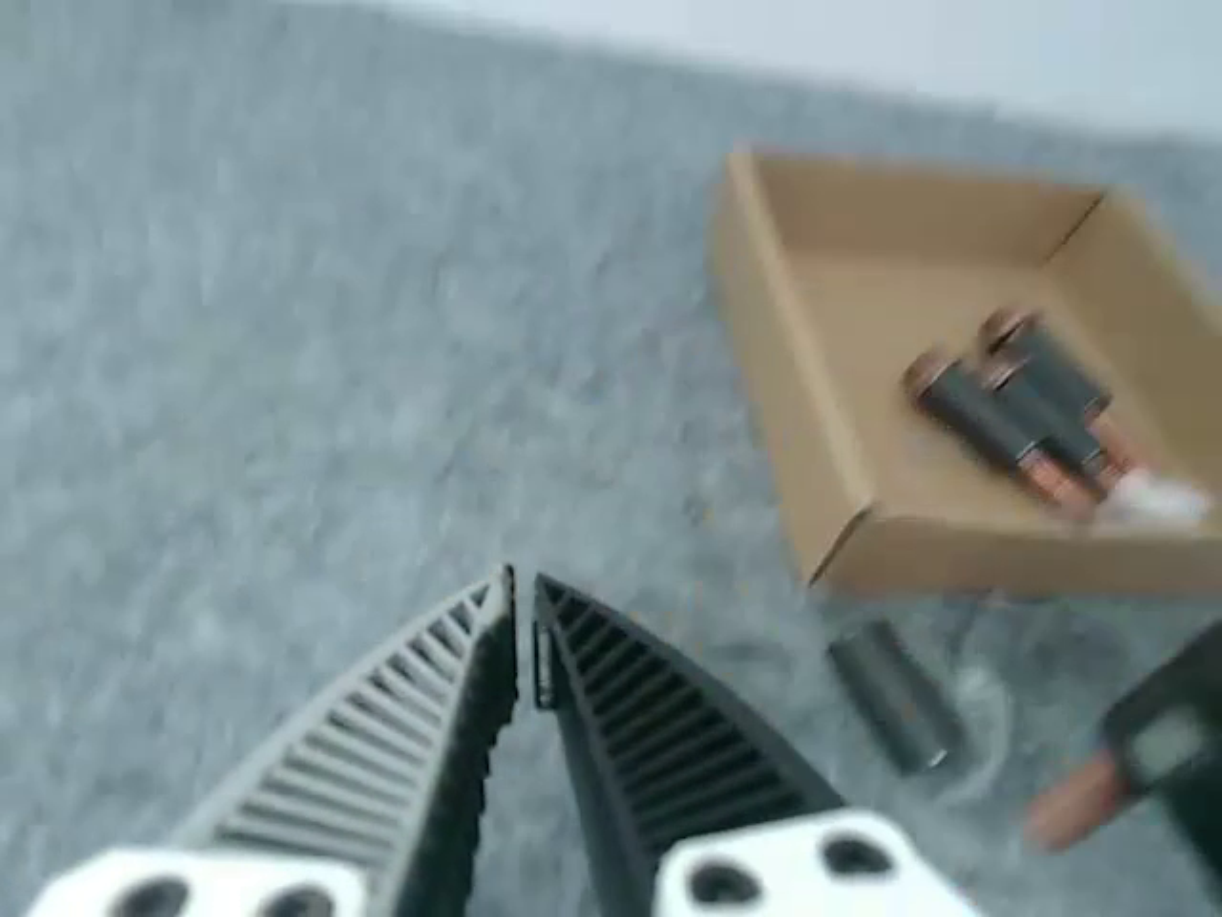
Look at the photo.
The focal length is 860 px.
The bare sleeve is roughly nineteen millimetres across.
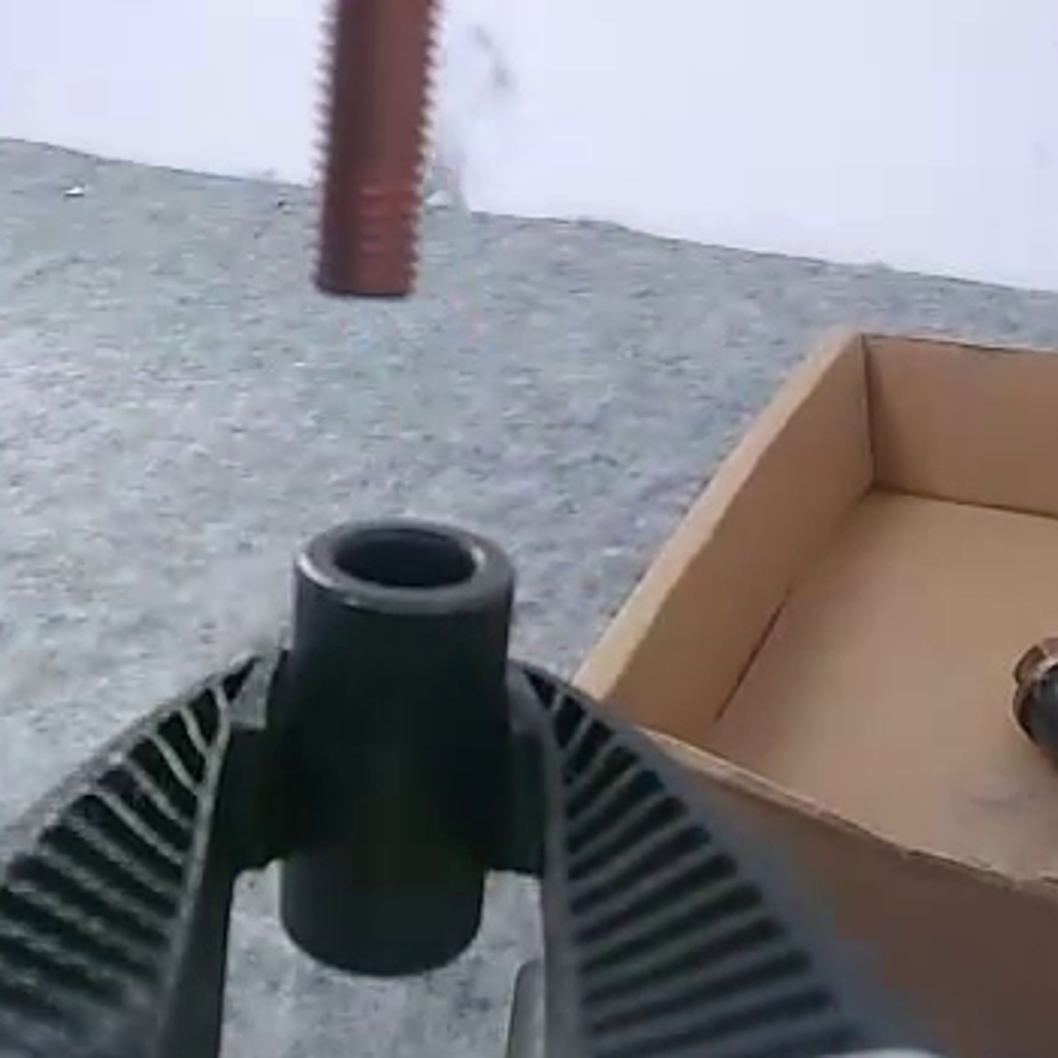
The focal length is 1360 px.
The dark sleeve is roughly twenty millimetres across.
